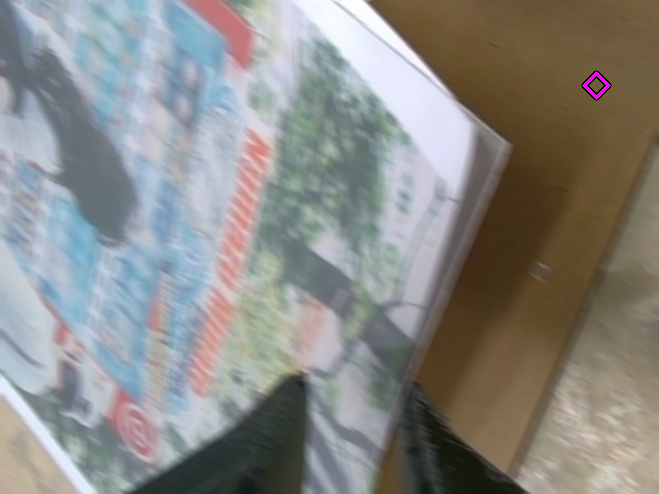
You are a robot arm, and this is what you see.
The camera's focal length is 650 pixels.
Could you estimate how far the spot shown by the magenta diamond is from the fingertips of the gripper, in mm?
88mm
